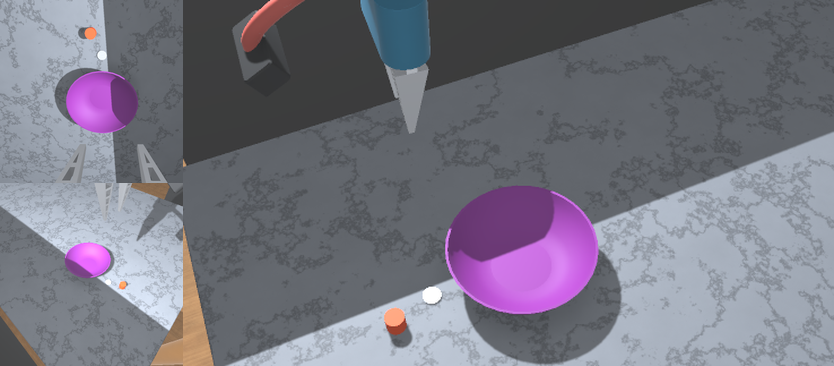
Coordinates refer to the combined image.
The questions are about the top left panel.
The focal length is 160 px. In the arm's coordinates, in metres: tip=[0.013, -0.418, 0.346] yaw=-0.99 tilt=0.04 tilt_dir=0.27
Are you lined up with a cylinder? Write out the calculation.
Cylinder: pixel (90, 33)
Spot straight below the gripper: (110, 57)
Gap right in the picture ≈ -0.043 m
Gap up in the picture ≈ 0.057 m
Picture right, in the arm's axes = (cos(yaw), sin(yaw)) = (cos(-0.99), sin(-0.99)) = (0.549, -0.836)
Picture up, in the arm's axes = (-sin(yaw), cos(yaw)) = (0.836, 0.549)
Move = gap right · picture right + gap up · picture up = -0.043 · (0.549, -0.836) + 0.057 · (0.836, 0.549) = (0.024, 0.067) m
New position = tip + move = (0.013, -0.418) + (0.024, 0.067) = (0.037, -0.351) m
Length of the move = √(0.024² + 0.067²) = 0.071 m
Lined up (within 0.02 m)? 0.071 ≥ 0.02, so no
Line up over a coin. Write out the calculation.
Coin: pixel (101, 55)
Spot straight below the gripper: (110, 57)
Gap right in the picture ≈ -0.021 m
Gap up in the picture ≈ 0.007 m
Picture right, in the arm's axes = (cos(yaw), sin(yaw)) = (cos(-0.99), sin(-0.99)) = (0.549, -0.836)
Picture up, in the arm's axes = (-sin(yaw), cos(yaw)) = (0.836, 0.549)
Move = gap right · picture right + gap up · picture up = -0.021 · (0.549, -0.836) + 0.007 · (0.836, 0.549) = (-0.006, 0.021) m
New position = tip + move = (0.013, -0.418) + (-0.006, 0.021) = (0.007, -0.397) m
Length of the move = √((-0.006)² + 0.021²) = 0.022 m
Lined up before moving (within 0.02 m)? 0.022 ≥ 0.02, so no
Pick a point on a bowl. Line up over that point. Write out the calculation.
Bowl: pixel (101, 101)
Spot straight below the gripper: (110, 57)
Gap right in the picture ≈ -0.024 m
Gap up in the picture ≈ -0.122 m
Picture right, in the arm's axes = (cos(yaw), sin(yaw)) = (cos(-0.99), sin(-0.99)) = (0.549, -0.836)
Picture up, in the arm's axes = (-sin(yaw), cos(yaw)) = (0.836, 0.549)
Move = gap right · picture right + gap up · picture up = -0.024 · (0.549, -0.836) + (-0.122) · (0.836, 0.549) = (-0.115, -0.047) m
New position = tip + move = (0.013, -0.418) + (-0.115, -0.047) = (-0.102, -0.465) m
Length of the move = √((-0.115)² + (-0.047)²) = 0.124 m
Lined up before moving (within 0.02 m)? 0.124 ≥ 0.02, so no
